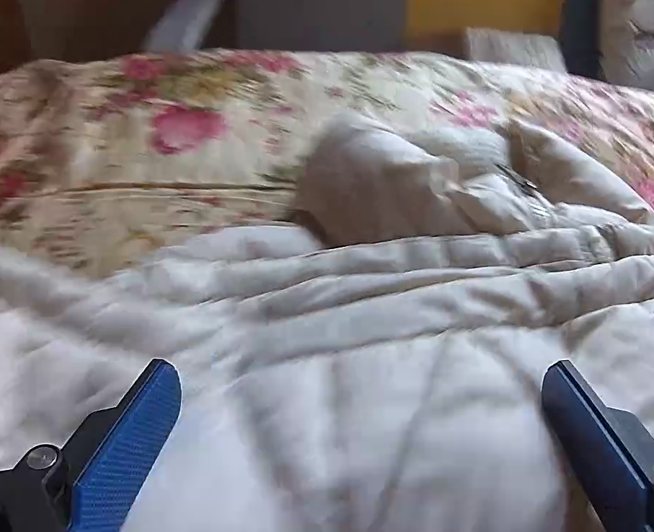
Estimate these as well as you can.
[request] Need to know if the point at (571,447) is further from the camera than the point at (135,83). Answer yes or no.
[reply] no
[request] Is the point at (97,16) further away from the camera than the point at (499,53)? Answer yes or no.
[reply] yes
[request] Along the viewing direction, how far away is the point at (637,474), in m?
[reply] Close to 0.063 meters.
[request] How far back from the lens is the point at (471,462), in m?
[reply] It's 0.092 meters away.
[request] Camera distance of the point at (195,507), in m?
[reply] It's about 0.086 meters away.
